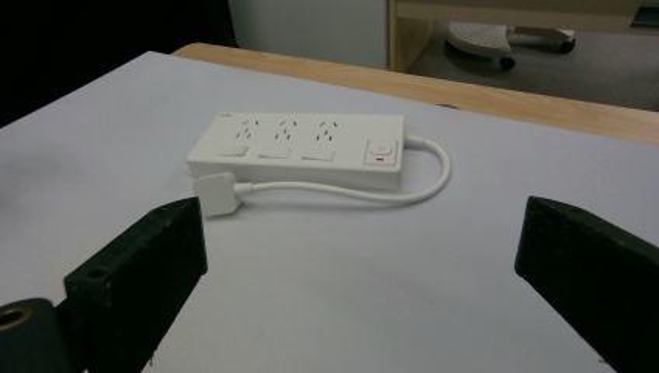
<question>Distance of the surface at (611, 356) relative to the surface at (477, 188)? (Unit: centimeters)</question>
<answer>About 24.0 centimeters apart.</answer>
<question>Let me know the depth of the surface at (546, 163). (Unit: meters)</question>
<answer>Estimated at 0.306 meters.</answer>
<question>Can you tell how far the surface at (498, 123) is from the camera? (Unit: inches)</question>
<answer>About 14.1 inches.</answer>
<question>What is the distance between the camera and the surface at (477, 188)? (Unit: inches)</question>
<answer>Somewhere near 11.6 inches.</answer>
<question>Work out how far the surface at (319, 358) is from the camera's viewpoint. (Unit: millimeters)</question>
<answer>It's about 212 millimeters away.</answer>
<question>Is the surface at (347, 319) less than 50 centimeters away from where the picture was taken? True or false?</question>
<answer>True</answer>
